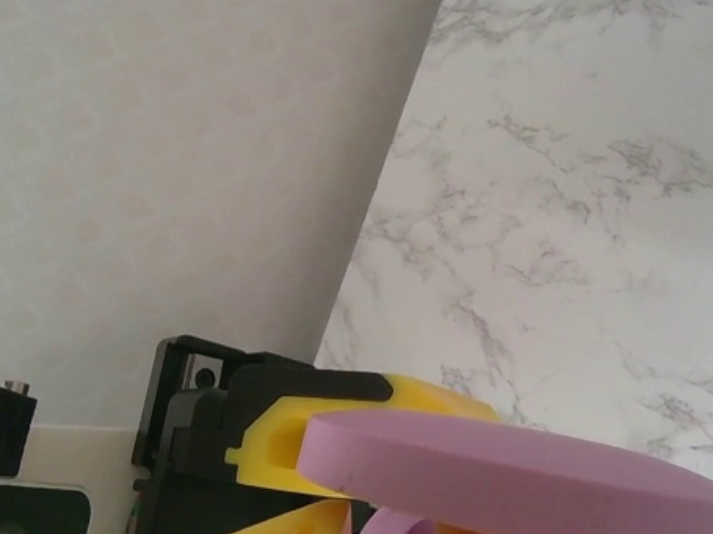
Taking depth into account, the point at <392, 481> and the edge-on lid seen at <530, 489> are 0.6in apart.
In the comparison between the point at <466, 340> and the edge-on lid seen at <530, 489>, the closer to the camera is the edge-on lid seen at <530, 489>.
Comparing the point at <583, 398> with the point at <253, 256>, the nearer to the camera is the point at <583, 398>.
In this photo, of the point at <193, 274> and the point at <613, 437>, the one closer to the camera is the point at <613, 437>.
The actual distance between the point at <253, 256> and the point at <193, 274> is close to 2.8in.
